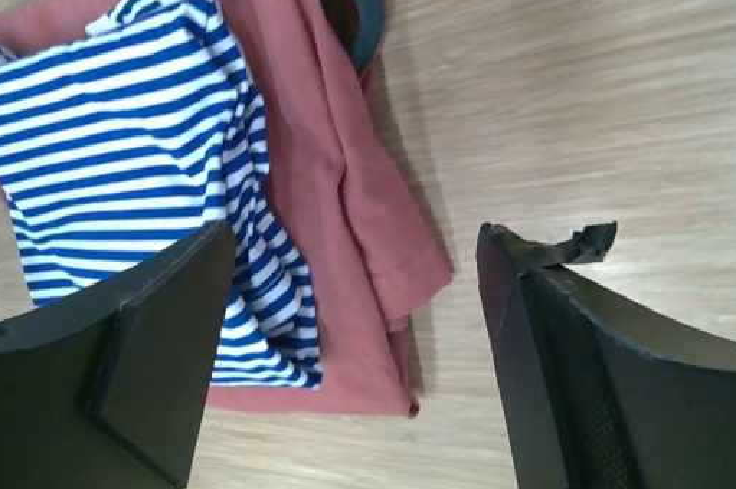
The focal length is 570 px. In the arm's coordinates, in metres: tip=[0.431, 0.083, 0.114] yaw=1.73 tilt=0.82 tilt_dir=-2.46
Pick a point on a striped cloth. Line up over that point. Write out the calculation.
Striped cloth: pixel (120, 137)
Going straight down, the gripper lands at: (469, 172)
Offset right in the image ≈ -0.138 m
Offset up in the image ≈ 0.012 m
Image right, in the arm's axes = (cos(yaw), sin(yaw)) = (cos(1.73), sin(1.73)) = (-0.159, 0.987)
Image up, in the arm's axes = (-sin(yaw), cos(yaw)) = (-0.987, -0.159)
Move = offset right · image right + offset up · image up = -0.138 · (-0.159, 0.987) + 0.012 · (-0.987, -0.159) = (0.010, -0.138) m
New position = tip + move = (0.431, 0.083) + (0.010, -0.138) = (0.441, -0.055) m
Distance to move = √(0.010² + (-0.138)²) = 0.138 m
Lined up already (within 0.02 m)? 0.138 ≥ 0.02, so no
